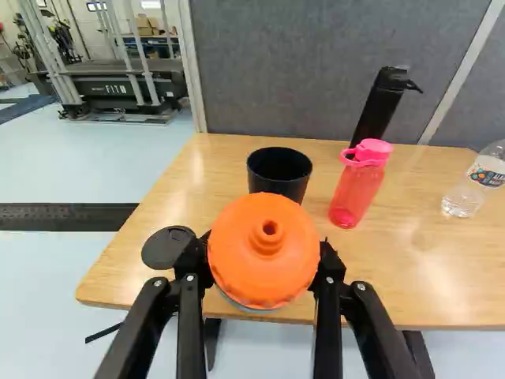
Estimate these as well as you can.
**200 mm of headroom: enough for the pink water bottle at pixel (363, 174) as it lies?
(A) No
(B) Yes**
(B) Yes

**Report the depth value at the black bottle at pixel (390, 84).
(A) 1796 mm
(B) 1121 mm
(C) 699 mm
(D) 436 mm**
(D) 436 mm

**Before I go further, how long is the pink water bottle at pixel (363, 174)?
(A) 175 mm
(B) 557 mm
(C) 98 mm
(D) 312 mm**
(A) 175 mm

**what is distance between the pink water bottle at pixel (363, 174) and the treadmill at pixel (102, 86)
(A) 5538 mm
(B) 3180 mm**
(B) 3180 mm

